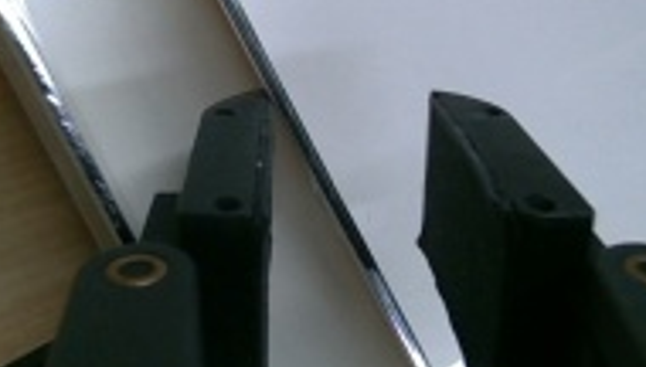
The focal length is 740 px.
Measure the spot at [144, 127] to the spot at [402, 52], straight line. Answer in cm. 5.9 cm
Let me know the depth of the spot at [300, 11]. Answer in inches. 4.9 in
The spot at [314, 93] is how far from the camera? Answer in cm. 12.2 cm
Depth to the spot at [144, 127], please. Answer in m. 0.098 m
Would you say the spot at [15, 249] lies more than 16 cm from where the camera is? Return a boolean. false
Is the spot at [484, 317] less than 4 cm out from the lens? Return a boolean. false
